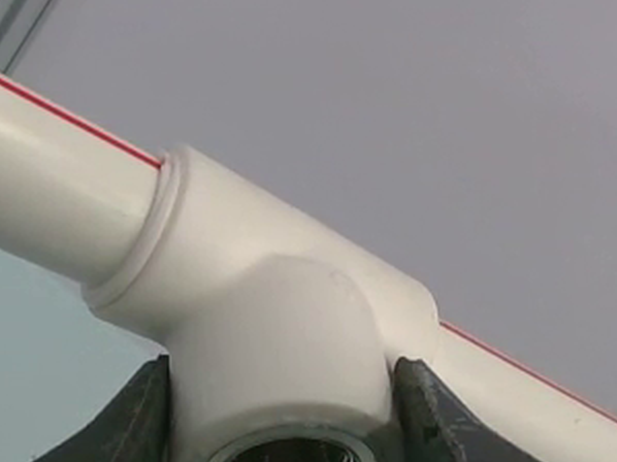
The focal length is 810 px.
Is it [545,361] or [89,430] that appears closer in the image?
[89,430]

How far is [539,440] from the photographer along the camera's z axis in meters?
0.194

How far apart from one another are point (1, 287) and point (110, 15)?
0.241m

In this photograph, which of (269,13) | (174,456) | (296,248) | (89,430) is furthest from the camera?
(269,13)

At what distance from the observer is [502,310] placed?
0.678m

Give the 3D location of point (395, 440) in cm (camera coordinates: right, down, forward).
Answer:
(1.4, 3.5, 13.2)

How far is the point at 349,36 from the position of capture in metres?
0.626

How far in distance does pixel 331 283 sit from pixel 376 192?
51.8 cm

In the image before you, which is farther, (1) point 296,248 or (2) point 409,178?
(2) point 409,178

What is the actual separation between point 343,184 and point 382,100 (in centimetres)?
7.6

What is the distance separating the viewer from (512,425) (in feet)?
0.619

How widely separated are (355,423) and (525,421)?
0.079 meters

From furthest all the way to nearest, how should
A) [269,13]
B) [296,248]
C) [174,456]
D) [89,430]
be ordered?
[269,13], [296,248], [174,456], [89,430]

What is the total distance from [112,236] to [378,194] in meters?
0.535

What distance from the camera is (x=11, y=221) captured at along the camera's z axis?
0.130 metres

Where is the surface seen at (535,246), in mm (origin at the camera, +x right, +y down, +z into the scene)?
(184, 13, 657)

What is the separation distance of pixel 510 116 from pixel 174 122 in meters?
0.269

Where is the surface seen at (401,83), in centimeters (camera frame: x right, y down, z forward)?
(7.2, -11.3, 63.1)

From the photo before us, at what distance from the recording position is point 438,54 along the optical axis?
620 millimetres

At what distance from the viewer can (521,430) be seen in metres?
0.190

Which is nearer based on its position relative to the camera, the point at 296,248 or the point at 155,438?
the point at 155,438

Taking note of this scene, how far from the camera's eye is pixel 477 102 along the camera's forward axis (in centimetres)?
62.7

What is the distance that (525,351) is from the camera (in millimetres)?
688
